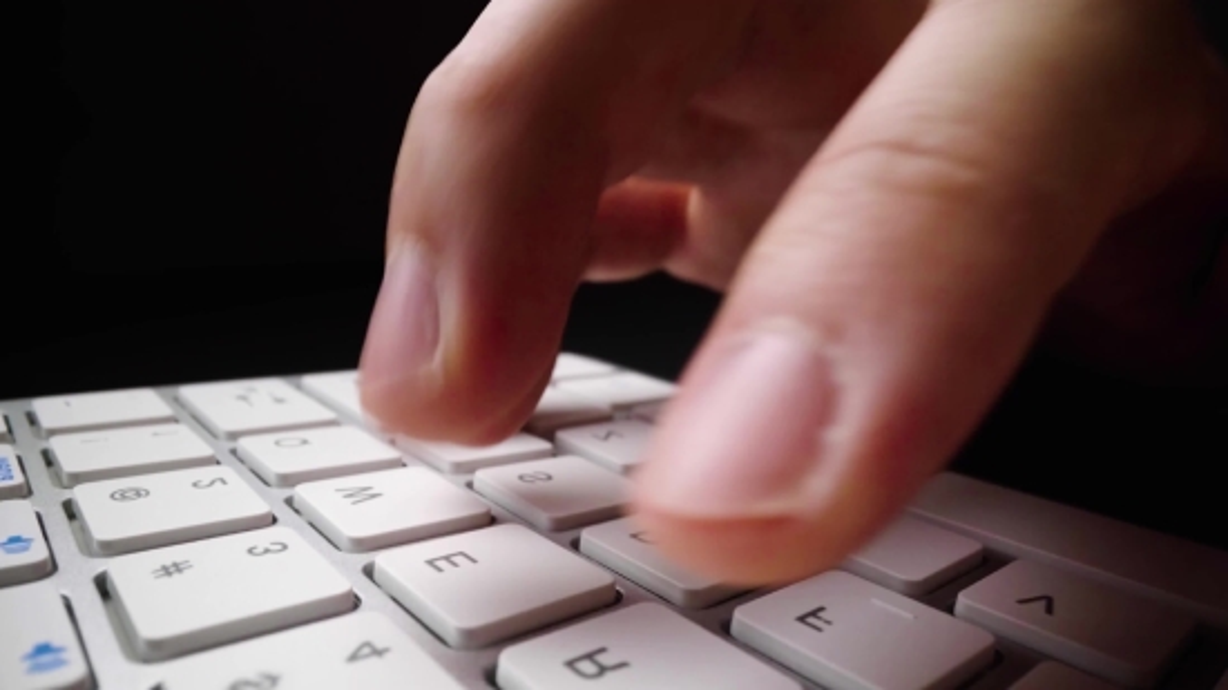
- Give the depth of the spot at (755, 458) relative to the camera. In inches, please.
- The spot at (755, 458) sits about 2.3 in away.
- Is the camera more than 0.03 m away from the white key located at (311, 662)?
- yes
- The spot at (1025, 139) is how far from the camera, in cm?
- I'd say 6.4 cm.
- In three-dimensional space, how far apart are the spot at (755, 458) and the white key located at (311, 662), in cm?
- Straight line: 2.8 cm.
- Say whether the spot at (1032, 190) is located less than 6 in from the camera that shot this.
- yes
